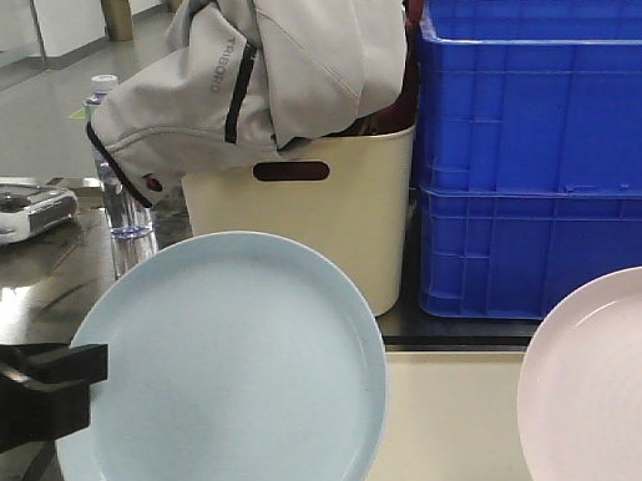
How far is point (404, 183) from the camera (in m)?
0.654
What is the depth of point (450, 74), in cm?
60.0
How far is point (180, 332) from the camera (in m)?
0.374
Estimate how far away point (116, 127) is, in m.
0.521
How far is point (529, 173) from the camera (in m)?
0.640
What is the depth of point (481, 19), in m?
0.866
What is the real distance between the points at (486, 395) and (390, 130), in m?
0.286
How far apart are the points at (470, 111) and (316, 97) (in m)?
0.175
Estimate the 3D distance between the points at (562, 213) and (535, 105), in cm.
12.6
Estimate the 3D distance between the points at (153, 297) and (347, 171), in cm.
28.1
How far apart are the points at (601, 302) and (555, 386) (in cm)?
6.4
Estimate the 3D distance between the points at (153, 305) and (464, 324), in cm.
41.2
